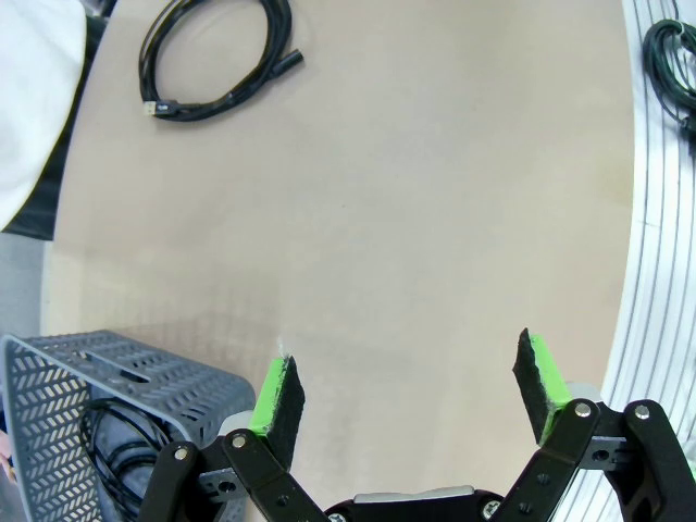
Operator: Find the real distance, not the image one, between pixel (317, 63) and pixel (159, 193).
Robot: about 0.194 m
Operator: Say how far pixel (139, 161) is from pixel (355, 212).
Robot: about 0.230 m
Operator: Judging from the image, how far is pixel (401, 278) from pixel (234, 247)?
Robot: about 0.148 m
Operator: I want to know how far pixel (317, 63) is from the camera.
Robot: about 0.324 m
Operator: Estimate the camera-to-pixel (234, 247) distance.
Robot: about 0.338 m
